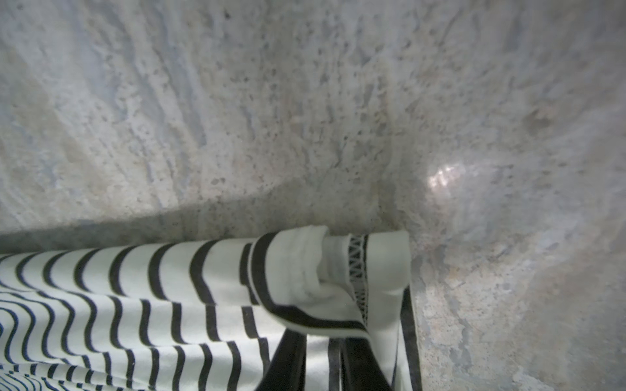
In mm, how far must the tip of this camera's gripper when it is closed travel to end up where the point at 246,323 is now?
33

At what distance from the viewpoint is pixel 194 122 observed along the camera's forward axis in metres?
0.068

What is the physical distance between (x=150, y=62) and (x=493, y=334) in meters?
0.152

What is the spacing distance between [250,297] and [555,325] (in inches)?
4.52

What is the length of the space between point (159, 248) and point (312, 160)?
68 mm

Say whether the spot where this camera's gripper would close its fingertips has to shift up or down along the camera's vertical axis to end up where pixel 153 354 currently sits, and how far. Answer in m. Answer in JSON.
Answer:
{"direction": "down", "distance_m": 0.036}

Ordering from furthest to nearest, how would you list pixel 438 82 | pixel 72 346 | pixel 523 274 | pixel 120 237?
1. pixel 72 346
2. pixel 120 237
3. pixel 523 274
4. pixel 438 82

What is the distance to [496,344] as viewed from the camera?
0.304ft

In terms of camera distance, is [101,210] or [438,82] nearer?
[438,82]

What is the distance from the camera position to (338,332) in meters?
0.069

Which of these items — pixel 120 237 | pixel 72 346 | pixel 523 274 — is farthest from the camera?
pixel 72 346

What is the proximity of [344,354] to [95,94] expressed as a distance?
10.7 centimetres

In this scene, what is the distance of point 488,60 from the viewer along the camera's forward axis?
0.169ft

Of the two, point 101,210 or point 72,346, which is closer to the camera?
point 101,210

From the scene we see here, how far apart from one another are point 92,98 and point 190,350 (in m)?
0.121

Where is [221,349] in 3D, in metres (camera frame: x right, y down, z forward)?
(-0.052, 0.077, 0.114)

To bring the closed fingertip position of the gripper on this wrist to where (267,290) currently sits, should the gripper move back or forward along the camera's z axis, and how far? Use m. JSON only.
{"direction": "back", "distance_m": 0.024}

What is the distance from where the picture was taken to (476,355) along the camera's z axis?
9.7cm

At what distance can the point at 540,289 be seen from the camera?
0.077m

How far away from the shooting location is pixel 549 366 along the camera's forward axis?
0.094 metres

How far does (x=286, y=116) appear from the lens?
6.4 cm

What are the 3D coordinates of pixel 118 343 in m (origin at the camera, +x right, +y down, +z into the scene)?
(-0.109, 0.075, 0.117)

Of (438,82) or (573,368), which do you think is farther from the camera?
(573,368)

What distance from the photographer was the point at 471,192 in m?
0.066

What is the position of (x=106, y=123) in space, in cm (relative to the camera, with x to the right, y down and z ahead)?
(-7.2, -2.2, 7.3)

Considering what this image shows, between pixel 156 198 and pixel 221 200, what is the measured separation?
0.088 feet

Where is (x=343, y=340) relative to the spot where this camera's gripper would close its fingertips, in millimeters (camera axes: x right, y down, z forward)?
(8, -6, -24)
